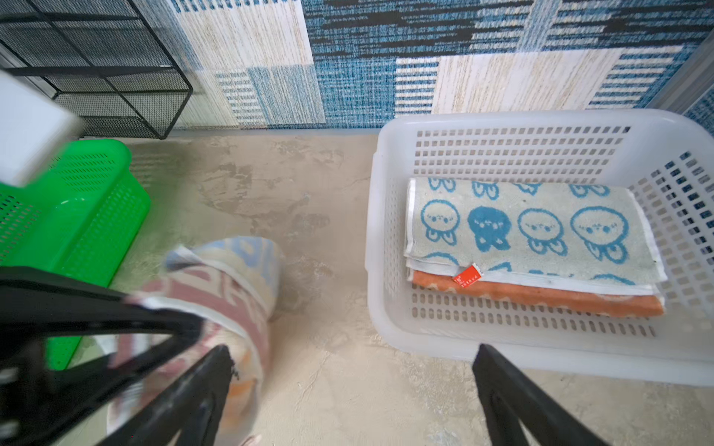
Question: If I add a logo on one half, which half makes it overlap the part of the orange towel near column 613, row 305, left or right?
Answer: right

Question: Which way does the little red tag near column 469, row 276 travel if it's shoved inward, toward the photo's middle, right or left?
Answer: left

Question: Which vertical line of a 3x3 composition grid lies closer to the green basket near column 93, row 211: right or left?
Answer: left

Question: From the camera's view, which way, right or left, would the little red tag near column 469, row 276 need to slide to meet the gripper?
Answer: left

